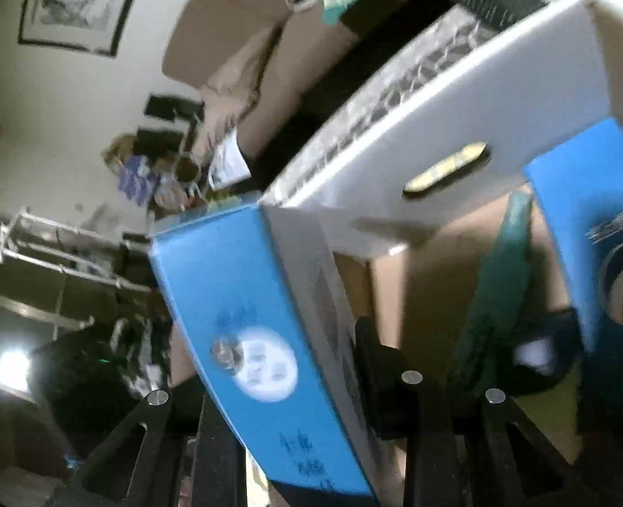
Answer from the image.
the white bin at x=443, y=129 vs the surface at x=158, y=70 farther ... The surface at x=158, y=70
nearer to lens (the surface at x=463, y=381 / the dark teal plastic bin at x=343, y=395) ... No dark teal plastic bin in view
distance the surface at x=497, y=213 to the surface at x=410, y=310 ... 0.102 m
